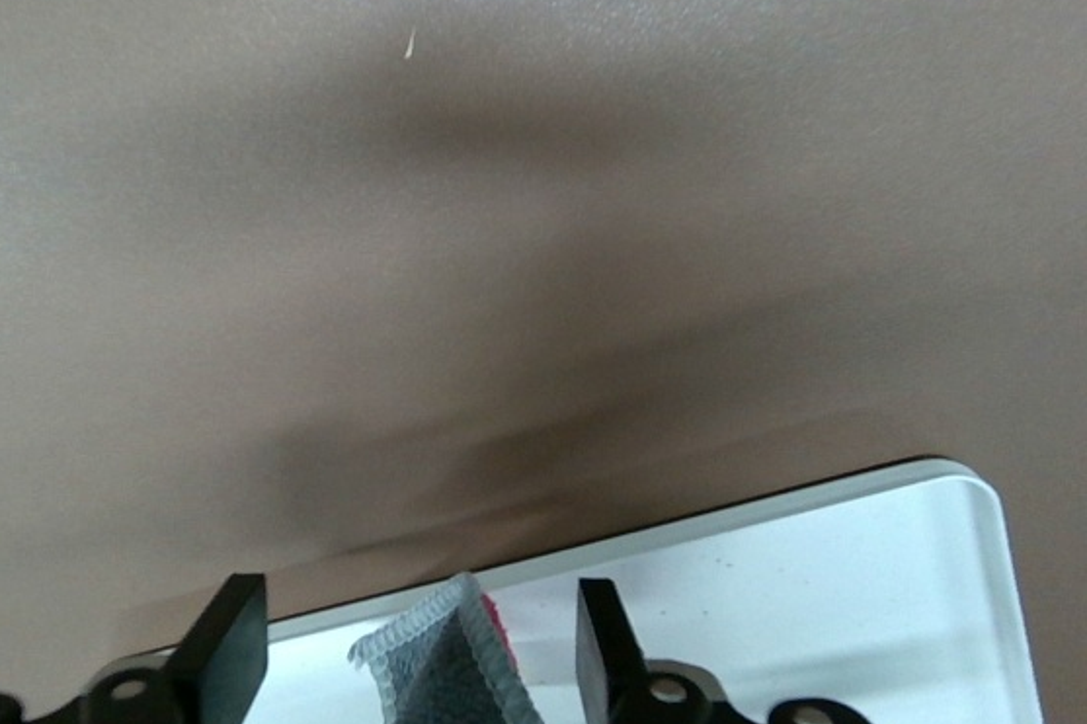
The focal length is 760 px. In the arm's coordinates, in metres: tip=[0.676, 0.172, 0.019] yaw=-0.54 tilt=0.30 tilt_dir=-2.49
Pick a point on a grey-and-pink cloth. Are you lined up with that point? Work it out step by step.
Grey-and-pink cloth: pixel (451, 705)
Spot straight below the gripper: (439, 533)
Error right in the picture ≈ 0.010 m
Error up in the picture ≈ -0.003 m
Picture right, in the arm's axes = (cos(yaw), sin(yaw)) = (cos(-0.54), sin(-0.54)) = (0.858, -0.514)
Picture up, in the arm's axes = (-sin(yaw), cos(yaw)) = (0.514, 0.858)
Move = error right × picture right + error up × picture up = 0.010 × (0.858, -0.514) + (-0.003) × (0.514, 0.858) = (0.007, -0.008) m
New position = tip + move = (0.676, 0.172) + (0.007, -0.008) = (0.683, 0.164) m
Distance to move = √(0.007² + (-0.008)²) = 0.011 m
Lined up (within 0.02 m)? 0.011 < 0.02, so yes
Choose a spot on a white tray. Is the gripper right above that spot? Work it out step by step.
White tray: pixel (853, 576)
Spot straight below the gripper: (439, 533)
Error right in the picture ≈ 0.099 m
Error up in the picture ≈ -0.004 m
Picture right, in the arm's axes = (cos(yaw), sin(yaw)) = (cos(-0.54), sin(-0.54)) = (0.858, -0.514)
Picture up, in the arm's axes = (-sin(yaw), cos(yaw)) = (0.514, 0.858)
Move = error right × picture right + error up × picture up = 0.099 × (0.858, -0.514) + (-0.004) × (0.514, 0.858) = (0.083, -0.054) m
New position = tip + move = (0.676, 0.172) + (0.083, -0.054) = (0.759, 0.118) m
Distance to move = √(0.083² + (-0.054)²) = 0.099 m
Lined up (within 0.02 m)? 0.099 ≥ 0.02, so no
